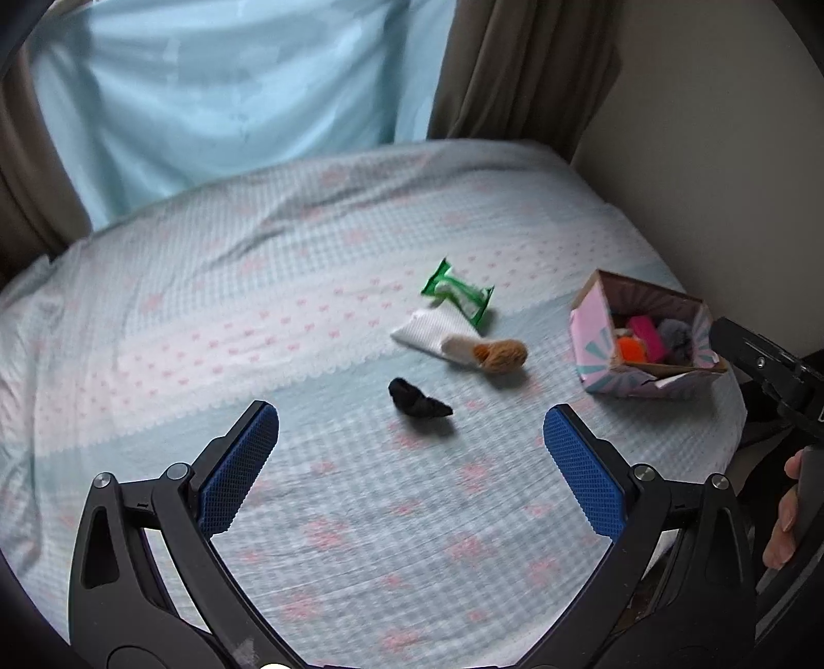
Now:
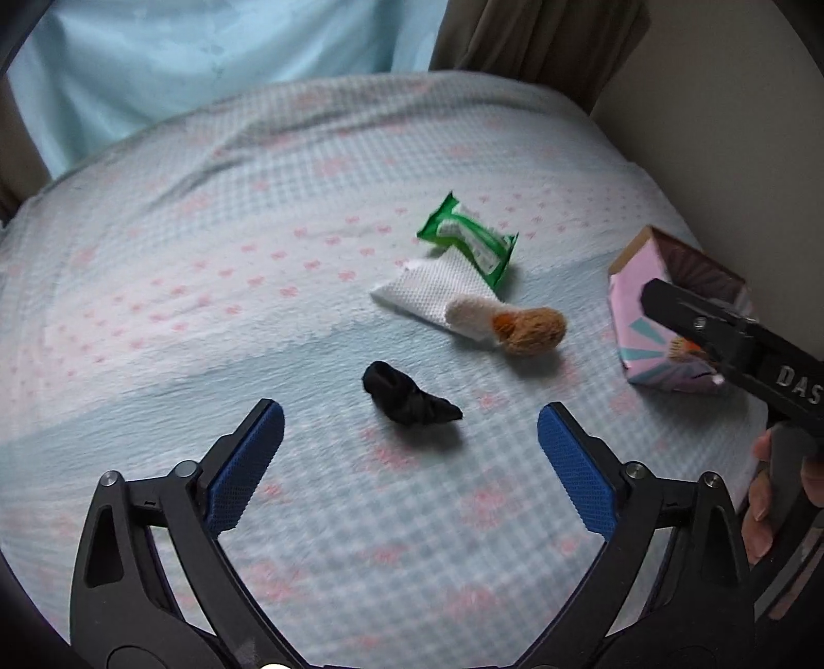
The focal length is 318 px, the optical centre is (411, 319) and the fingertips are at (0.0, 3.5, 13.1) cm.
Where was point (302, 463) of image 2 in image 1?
[348, 446]
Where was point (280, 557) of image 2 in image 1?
[331, 513]
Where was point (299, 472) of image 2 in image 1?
[346, 452]
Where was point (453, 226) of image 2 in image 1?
[445, 285]
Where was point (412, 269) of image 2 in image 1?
[419, 317]
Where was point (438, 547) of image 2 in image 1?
[439, 503]
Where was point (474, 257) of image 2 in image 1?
[461, 306]
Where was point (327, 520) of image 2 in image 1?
[364, 484]
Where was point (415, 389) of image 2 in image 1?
[422, 396]
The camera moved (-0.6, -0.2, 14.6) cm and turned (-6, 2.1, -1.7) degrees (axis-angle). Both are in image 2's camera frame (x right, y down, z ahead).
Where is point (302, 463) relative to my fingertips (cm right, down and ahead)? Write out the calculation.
Same point in image 1: (348, 446)
Lens distortion: too large to triangulate
Estimated depth ≈ 23.1 cm
Right of the camera ≈ -9.0 cm
Down from the camera ≈ 11.8 cm
From the fingertips = (right, down, depth) - fingertips = (-9.0, 11.8, 23.1) - (0.0, 3.5, 13.1) = (-9.0, 8.3, 10.0) cm
Would the fingertips close on that exact spot? no
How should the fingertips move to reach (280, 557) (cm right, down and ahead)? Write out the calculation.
Same point in image 1: (331, 513)
Lens distortion: too large to triangulate
Estimated depth ≈ 18.8 cm
Right of the camera ≈ -10.7 cm
Down from the camera ≈ 19.4 cm
From the fingertips = (right, down, depth) - fingertips = (-10.7, 19.4, 18.8) - (0.0, 3.5, 13.1) = (-10.7, 15.9, 5.7) cm
Would the fingertips close on that exact spot? no
